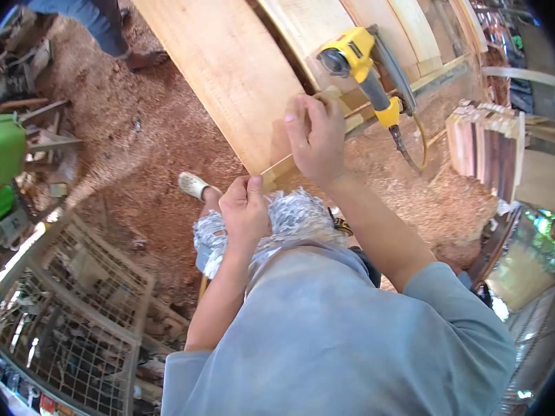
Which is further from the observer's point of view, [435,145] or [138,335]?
[435,145]

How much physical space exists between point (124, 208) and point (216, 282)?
1106mm

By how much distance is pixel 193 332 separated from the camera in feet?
1.03

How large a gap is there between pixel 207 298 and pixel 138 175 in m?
1.00

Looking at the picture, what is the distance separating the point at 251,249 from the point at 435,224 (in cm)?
229.4

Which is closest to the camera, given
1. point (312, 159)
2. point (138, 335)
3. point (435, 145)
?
point (312, 159)

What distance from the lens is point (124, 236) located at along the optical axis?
111.3cm

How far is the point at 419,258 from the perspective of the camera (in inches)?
11.19

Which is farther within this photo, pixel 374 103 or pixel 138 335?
pixel 138 335

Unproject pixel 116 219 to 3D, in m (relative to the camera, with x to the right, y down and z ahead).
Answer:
(-1.010, 0.073, 1.060)

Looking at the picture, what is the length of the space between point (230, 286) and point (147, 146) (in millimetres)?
1020

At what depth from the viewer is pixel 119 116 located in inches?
33.64

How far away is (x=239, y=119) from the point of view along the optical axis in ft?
1.01

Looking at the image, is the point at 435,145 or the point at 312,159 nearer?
the point at 312,159

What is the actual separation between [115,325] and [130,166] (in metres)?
0.85

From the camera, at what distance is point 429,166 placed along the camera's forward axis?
5.128ft

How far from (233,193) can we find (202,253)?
0.38m

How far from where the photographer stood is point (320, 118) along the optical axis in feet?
0.97

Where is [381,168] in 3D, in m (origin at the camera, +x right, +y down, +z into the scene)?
(0.783, -0.302, 1.458)

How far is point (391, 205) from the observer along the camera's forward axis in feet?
5.39

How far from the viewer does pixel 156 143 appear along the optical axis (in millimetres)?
993

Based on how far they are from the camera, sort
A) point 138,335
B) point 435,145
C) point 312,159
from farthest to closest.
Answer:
point 435,145, point 138,335, point 312,159

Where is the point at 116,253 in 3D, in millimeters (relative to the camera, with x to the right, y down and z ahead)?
(-956, 268, 979)
